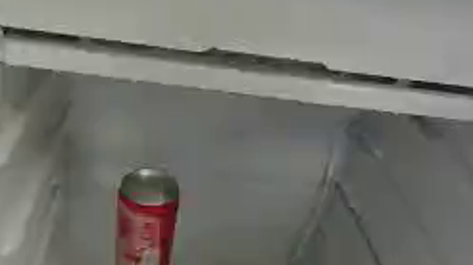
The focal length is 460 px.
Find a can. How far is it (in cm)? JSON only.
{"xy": [149, 196], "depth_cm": 41.8}
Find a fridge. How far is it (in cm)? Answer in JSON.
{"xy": [448, 33], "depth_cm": 29.8}
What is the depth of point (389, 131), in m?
0.549
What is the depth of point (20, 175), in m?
0.388
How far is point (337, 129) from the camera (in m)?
0.644
